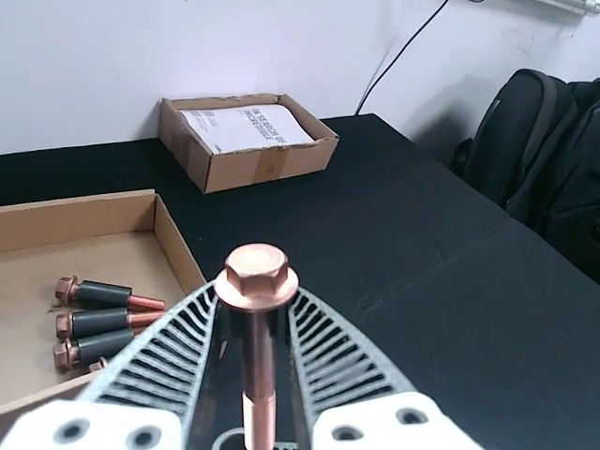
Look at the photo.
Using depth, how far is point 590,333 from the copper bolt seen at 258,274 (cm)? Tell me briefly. Approximately 57.9 cm.
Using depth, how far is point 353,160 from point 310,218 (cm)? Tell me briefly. Approximately 20.2 cm.
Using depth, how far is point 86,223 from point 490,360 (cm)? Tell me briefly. Approximately 40.0 cm.
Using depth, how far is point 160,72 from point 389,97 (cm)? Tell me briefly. Approximately 47.1 cm.
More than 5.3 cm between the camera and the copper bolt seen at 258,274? yes
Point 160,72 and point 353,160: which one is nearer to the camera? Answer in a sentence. I'd say point 160,72.
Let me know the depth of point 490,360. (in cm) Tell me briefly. Somewhere near 42.7 cm.
